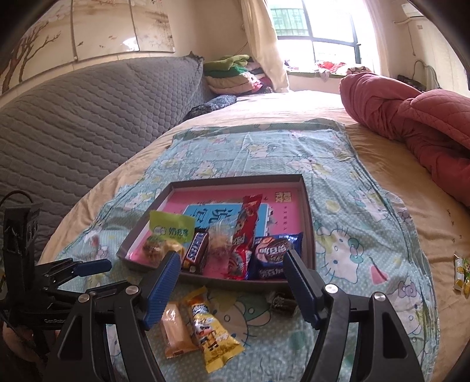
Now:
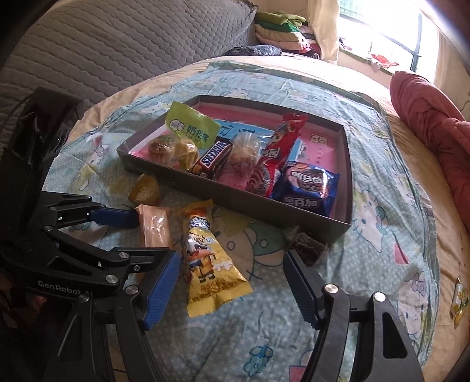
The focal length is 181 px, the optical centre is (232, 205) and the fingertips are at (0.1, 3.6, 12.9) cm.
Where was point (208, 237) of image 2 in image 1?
[208, 318]
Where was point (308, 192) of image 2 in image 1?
[275, 263]
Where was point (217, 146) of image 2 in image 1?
[197, 239]
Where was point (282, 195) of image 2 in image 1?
[256, 271]
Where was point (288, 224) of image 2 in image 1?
[266, 291]
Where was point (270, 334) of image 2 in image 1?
[271, 372]
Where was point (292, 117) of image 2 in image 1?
[249, 200]
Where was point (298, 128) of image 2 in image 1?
[255, 211]
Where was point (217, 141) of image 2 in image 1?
[196, 233]
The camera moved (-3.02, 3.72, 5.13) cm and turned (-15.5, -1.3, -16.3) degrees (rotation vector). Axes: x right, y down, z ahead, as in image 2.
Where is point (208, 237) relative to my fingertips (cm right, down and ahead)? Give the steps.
Same point in image 1: (208, 318)
Lens distortion: too large to triangulate
Depth ≈ 13.3 cm
Right of the camera = (x − centre x) × depth / focal length = (208 − 232) × 13.3 / 181 = -1.8 cm
Down from the camera = (y − centre y) × depth / focal length = (237 − 205) × 13.3 / 181 = 2.4 cm
Offset = (right, down, depth) − fingertips = (-1.8, 2.4, 13.3) − (0.1, 3.6, 12.9) = (-1.9, -1.2, 0.4) cm
Between the fingers? maybe
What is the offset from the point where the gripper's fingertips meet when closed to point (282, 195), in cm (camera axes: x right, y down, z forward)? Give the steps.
Same point in image 1: (256, 271)
Lens distortion: small
With the camera's turn undone = (256, 271) rotated by (15.5, 1.3, 16.3) degrees = (247, 224)
Disparity in x = 247 − 282 = -35 px
Pixels from centre = 247 − 232 = 15 px
Depth = (focal length × move right − pixels from centre × move ahead) / disparity = (181 × (-3.02) − 15 × 5.13) / (-35) = (-546.62 − 76.95) / (-35) = -623.57 / (-35) = 17.8 cm
Right of the camera = (x − centre x) × depth / focal length = (282 − 232) × 17.8 / 181 = 4.9 cm
Down from the camera = (y − centre y) × depth / focal length = (195 − 205) × 17.8 / 181 = -1.0 cm
Offset = (right, down, depth) − fingertips = (4.9, -1.0, 17.8) − (0.1, 3.6, 12.9) = (4.8, -4.6, 4.9) cm
Between the fingers? no
